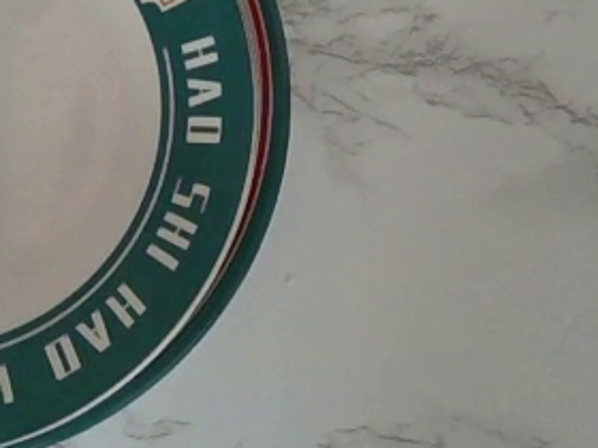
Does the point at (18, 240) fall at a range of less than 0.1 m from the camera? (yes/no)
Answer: no
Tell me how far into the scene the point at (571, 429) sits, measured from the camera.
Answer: 0.270 m
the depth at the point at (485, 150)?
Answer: 0.267 m
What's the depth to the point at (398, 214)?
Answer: 0.265 m
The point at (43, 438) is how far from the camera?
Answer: 0.226 m
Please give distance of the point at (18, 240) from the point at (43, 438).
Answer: 0.053 m
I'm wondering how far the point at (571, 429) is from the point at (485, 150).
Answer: 0.090 m
